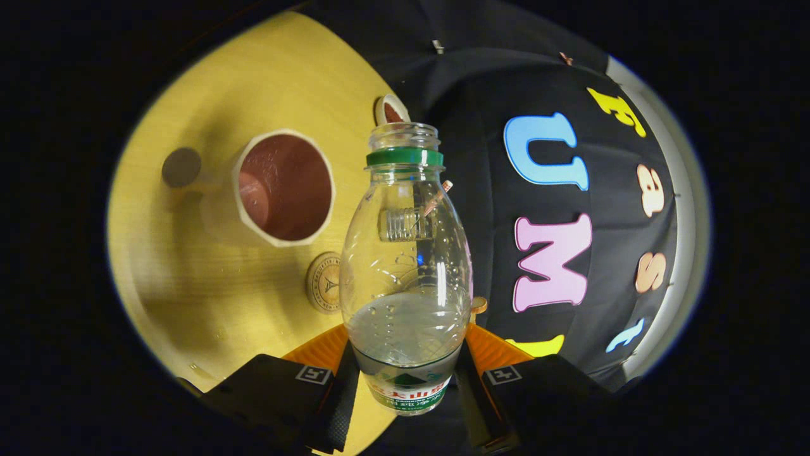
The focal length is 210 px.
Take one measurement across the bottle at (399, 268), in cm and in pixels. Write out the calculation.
Physical size ≈ 5.8 cm
Endpoints: (340, 268), (471, 268)
Size in the image = 471 - 340 = 131 px
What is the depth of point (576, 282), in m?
0.51
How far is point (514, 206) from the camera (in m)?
0.59
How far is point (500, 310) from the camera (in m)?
0.60
